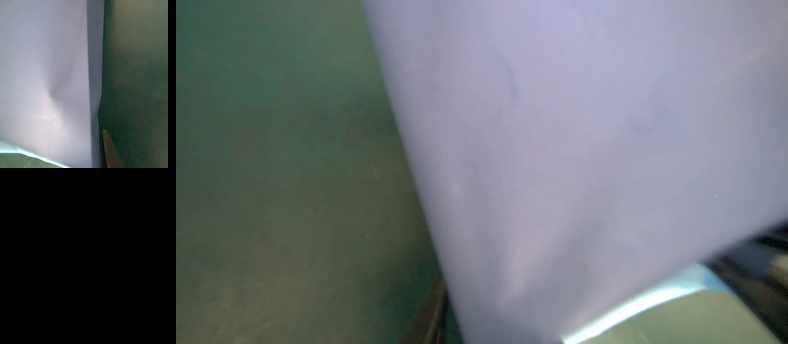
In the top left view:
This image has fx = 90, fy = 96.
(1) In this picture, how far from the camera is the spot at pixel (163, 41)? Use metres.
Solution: 0.086 metres
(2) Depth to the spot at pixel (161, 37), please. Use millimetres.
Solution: 87 millimetres
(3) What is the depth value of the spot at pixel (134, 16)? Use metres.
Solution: 0.099 metres
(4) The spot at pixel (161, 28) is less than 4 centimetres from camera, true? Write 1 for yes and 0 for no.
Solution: 0
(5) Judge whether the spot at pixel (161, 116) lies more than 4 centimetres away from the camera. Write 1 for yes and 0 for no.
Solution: 1
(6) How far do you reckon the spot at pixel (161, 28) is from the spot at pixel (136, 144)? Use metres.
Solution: 0.117 metres
